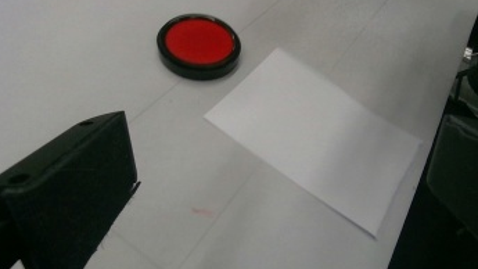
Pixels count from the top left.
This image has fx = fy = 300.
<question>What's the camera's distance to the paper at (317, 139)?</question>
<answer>about 0.237 meters</answer>
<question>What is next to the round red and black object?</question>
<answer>A white sheet of paper is next to it.</answer>
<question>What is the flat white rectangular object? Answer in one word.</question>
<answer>Paper</answer>
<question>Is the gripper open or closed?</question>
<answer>The gripper is open.</answer>
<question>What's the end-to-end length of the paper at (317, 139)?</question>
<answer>about 0.149 meters</answer>
